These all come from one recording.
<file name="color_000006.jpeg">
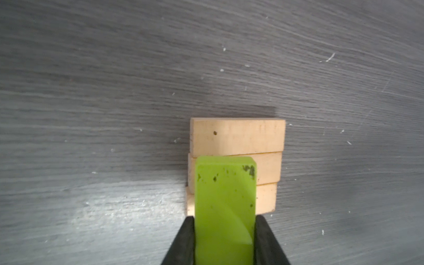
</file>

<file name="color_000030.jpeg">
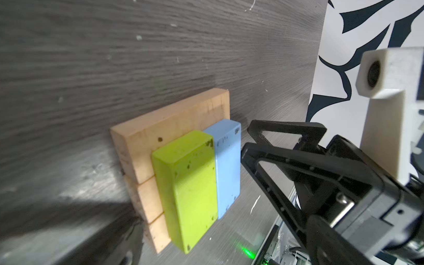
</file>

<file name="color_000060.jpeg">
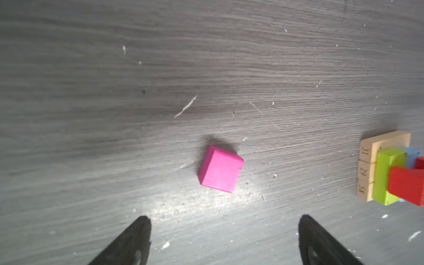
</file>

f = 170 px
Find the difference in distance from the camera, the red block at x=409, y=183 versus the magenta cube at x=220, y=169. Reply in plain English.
Roughly 29 mm.

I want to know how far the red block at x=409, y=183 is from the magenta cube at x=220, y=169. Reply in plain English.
Straight line: 205 mm.

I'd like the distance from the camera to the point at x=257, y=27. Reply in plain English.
It's 145 mm away.

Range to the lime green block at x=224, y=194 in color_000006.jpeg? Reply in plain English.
Close to 81 mm.

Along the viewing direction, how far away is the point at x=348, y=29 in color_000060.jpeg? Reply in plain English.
Its depth is about 171 mm.

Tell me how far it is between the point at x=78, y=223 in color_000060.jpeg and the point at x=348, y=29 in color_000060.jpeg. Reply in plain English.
295 mm

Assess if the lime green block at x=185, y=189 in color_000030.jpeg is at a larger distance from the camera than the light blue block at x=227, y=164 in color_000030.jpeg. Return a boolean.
False

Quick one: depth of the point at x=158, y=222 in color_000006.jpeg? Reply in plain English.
It's 136 mm away.

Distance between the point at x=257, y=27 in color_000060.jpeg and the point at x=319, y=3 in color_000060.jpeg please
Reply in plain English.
About 71 mm.

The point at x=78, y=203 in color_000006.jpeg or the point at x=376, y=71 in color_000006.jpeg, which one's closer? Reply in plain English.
Pretty sure it's the point at x=78, y=203 in color_000006.jpeg.

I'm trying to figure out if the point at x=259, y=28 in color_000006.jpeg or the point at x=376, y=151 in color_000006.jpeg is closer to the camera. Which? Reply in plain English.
I'd say the point at x=259, y=28 in color_000006.jpeg.

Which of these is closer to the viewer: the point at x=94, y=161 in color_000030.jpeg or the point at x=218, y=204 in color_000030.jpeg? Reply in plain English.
Closer: the point at x=94, y=161 in color_000030.jpeg

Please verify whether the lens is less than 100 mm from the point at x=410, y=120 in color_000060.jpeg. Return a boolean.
False

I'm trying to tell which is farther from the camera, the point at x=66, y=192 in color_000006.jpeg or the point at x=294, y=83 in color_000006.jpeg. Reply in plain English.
It's the point at x=294, y=83 in color_000006.jpeg.

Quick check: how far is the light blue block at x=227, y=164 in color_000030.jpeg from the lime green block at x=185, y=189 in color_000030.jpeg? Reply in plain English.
Around 35 mm, point to point.

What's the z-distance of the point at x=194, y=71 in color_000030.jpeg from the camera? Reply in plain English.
113 mm from the camera.

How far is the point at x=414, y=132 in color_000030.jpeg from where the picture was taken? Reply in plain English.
Roughly 112 mm.

